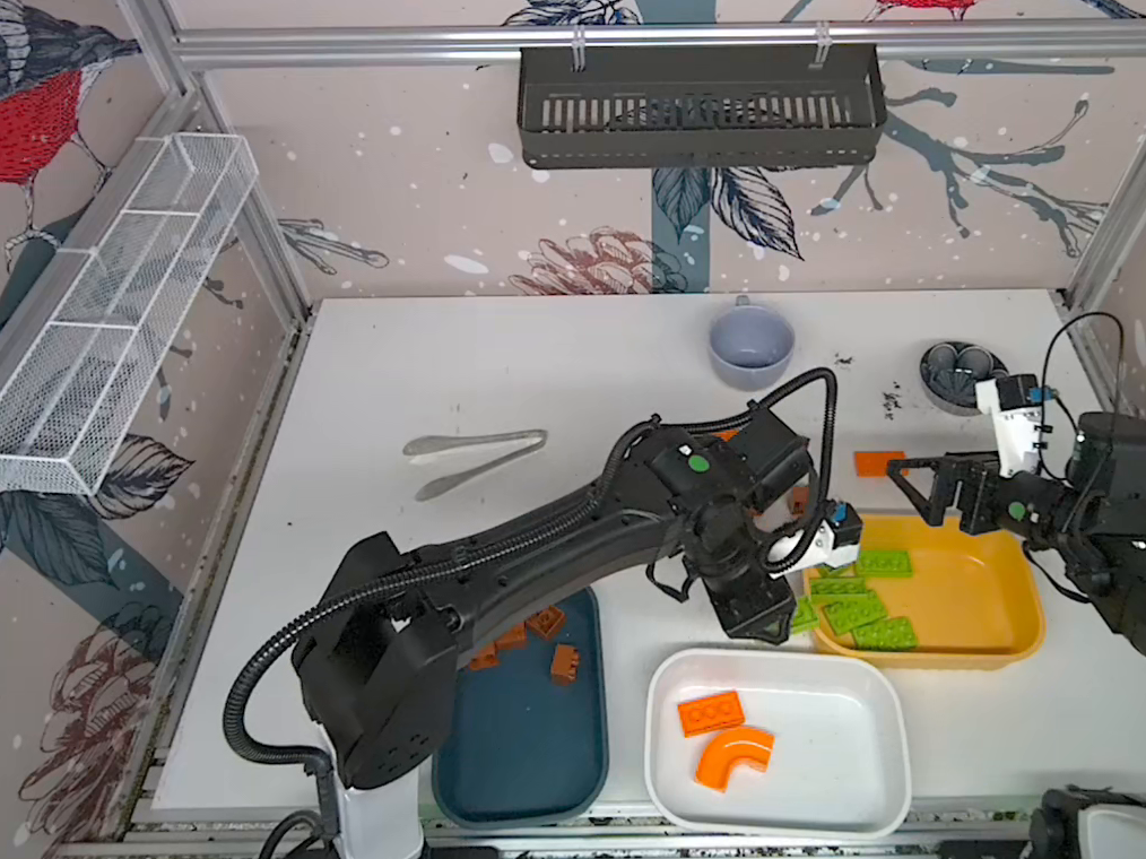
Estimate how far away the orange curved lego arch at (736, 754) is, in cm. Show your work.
Endpoints: (695, 771), (777, 738)
Physical size: about 8.9 cm
Size in pixels = sqrt((777 - 695)^2 + (771 - 738)^2) = 88 px
Focal length: about 820 px
Distance from the camera = focal length * physical size / size in pixels = 820 * 8.9 / 88 = 82.9 cm
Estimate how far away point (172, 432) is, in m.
0.988
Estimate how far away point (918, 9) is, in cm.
97.2
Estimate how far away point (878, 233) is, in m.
1.217
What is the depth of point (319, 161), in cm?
111.8
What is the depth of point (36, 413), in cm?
71.0
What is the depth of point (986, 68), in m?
1.022
